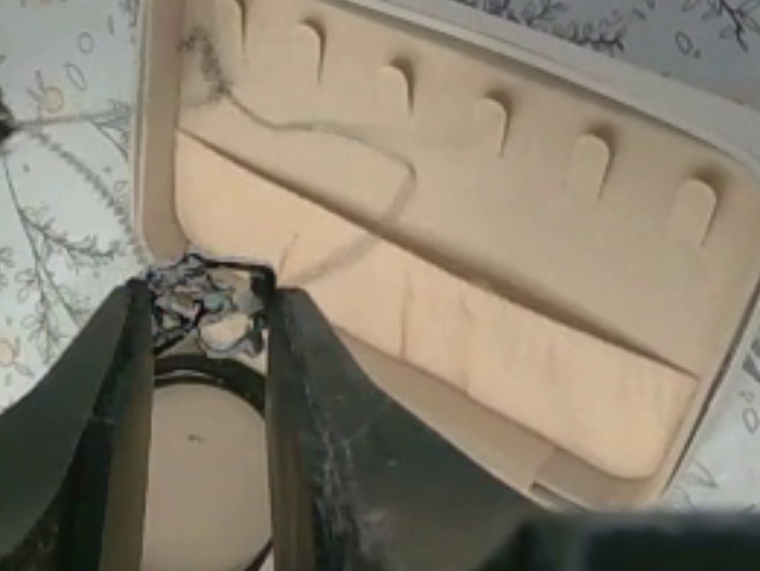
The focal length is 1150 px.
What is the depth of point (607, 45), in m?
0.283
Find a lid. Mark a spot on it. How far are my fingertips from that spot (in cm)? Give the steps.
Where the fingertips would meet: pixel (211, 307), depth ≈ 14.9 cm
Lid: pixel (540, 231), depth ≈ 26.3 cm
Forward = object depth − fingertip depth = 26.3 − 14.9 = 11.4 cm
Right of the fingertips ≈ 7.5 cm
Down from the fingertips ≈ -0.3 cm
Straight-line distance = √(forward² + right² + down²) = √(11.4² + 7.5² + (-0.3)²) = 13.6 cm
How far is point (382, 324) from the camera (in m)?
0.299
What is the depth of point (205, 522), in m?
0.313
